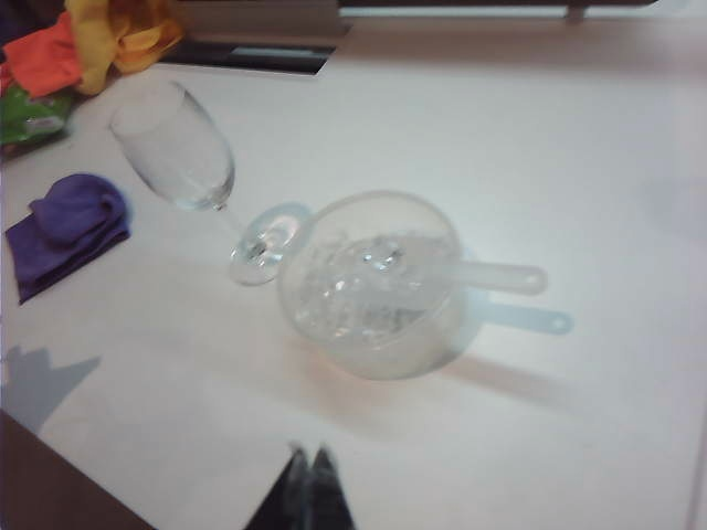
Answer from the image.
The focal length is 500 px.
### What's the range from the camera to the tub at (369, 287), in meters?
0.407 meters

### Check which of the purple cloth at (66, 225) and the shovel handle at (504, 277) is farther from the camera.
the purple cloth

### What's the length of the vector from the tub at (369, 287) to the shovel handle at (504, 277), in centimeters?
11.2 centimeters

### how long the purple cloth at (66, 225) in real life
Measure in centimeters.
16.1 centimeters

